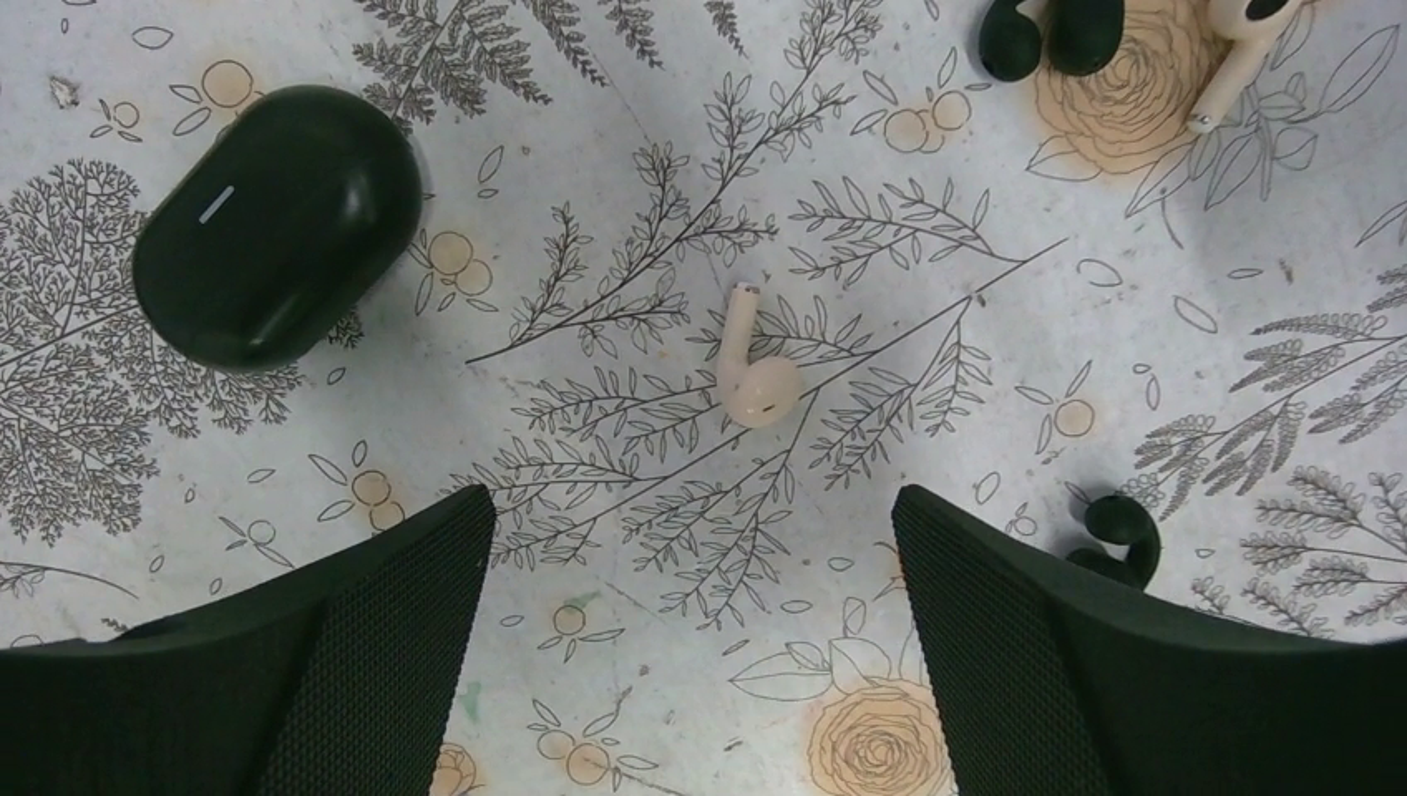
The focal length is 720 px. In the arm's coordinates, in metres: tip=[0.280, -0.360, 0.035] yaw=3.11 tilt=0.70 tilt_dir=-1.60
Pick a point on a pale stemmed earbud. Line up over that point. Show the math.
Pale stemmed earbud: pixel (759, 388)
Spot straight below the gripper: (697, 467)
Error right in the picture ≈ 0.014 m
Error up in the picture ≈ 0.019 m
Picture right, in the arm's axes = (cos(yaw), sin(yaw)) = (cos(3.11), sin(3.11)) = (-1.000, 0.032)
Picture up, in the arm's axes = (-sin(yaw), cos(yaw)) = (-0.032, -1.000)
Move = error right × picture right + error up × picture up = 0.014 × (-1.000, 0.032) + 0.019 × (-0.032, -1.000) = (-0.015, -0.019) m
New position = tip + move = (0.280, -0.360) + (-0.015, -0.019) = (0.265, -0.379) m
Length of the move = √((-0.015)² + (-0.019)²) = 0.024 m
Already lined up (within 0.02 m)? 0.024 ≥ 0.02, so no
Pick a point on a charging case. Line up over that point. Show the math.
Charging case: pixel (286, 223)
Spot straight below the gripper: (697, 467)
Error right in the picture ≈ -0.081 m
Error up in the picture ≈ 0.055 m
Picture right, in the arm's axes = (cos(yaw), sin(yaw)) = (cos(3.11), sin(3.11)) = (-1.000, 0.032)
Picture up, in the arm's axes = (-sin(yaw), cos(yaw)) = (-0.032, -1.000)
Move = error right × picture right + error up × picture up = -0.081 × (-1.000, 0.032) + 0.055 × (-0.032, -1.000) = (0.079, -0.058) m
New position = tip + move = (0.280, -0.360) + (0.079, -0.058) = (0.359, -0.418) m
Length of the move = √(0.079² + (-0.058)²) = 0.098 m
Already lined up (within 0.02 m)? 0.098 ≥ 0.02, so no
